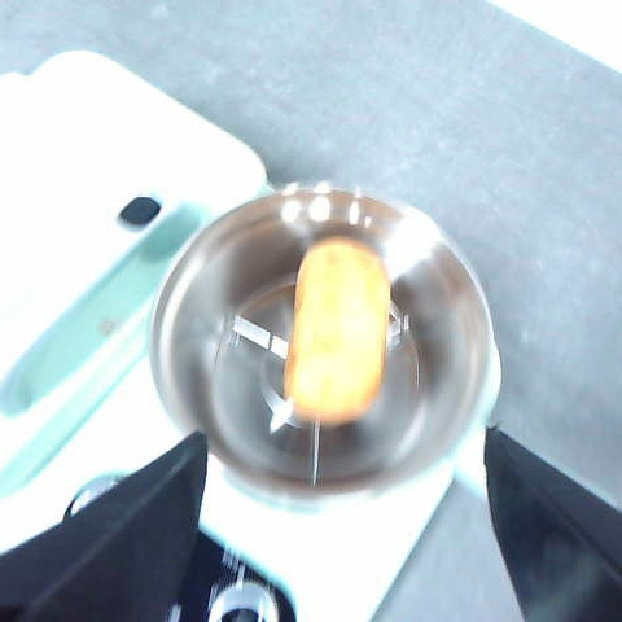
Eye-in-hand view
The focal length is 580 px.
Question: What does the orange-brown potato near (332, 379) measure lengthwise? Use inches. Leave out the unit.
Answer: 3.7

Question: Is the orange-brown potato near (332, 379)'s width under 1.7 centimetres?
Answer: No.

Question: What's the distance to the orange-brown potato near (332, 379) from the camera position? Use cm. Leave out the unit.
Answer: 26.2

